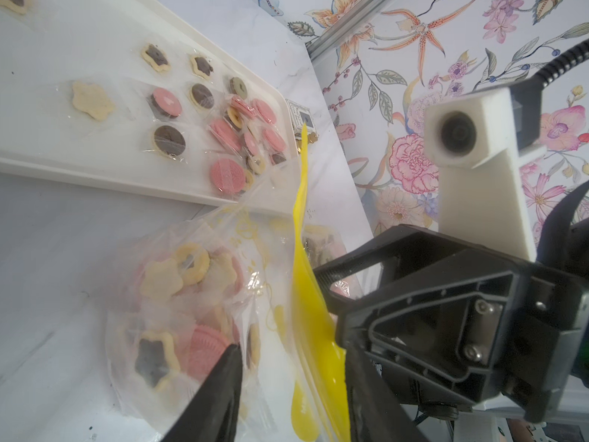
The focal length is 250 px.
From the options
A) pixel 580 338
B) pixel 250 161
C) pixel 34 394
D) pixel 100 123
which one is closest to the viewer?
pixel 580 338

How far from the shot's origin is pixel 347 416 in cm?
10.3

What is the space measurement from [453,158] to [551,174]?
626 millimetres

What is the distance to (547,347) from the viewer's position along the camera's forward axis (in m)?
0.103

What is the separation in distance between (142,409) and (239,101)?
1.043ft

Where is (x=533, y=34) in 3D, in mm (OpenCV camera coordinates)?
(504, -368, 518)

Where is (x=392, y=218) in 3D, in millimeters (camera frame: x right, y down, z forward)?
(284, -8, 727)

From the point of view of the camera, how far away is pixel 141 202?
0.752ft

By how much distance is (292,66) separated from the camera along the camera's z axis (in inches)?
23.04

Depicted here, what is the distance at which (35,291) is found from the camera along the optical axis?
6.42 inches

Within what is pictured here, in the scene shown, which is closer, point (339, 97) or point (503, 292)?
point (503, 292)

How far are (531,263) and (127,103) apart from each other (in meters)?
0.322

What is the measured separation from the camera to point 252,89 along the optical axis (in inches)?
16.00

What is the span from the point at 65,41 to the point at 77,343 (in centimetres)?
23.2

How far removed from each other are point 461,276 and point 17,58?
0.317m

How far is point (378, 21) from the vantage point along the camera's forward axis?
26.61 inches

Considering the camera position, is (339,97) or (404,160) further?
(339,97)

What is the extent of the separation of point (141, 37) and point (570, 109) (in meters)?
0.769

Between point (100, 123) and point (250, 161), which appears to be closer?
point (100, 123)

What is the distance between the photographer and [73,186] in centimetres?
19.3

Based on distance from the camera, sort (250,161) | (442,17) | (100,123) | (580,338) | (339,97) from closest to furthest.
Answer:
(580,338) < (100,123) < (250,161) < (442,17) < (339,97)

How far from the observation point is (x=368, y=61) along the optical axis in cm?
70.4

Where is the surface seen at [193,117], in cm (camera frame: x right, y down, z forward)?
(-12.1, -11.5, 29.7)
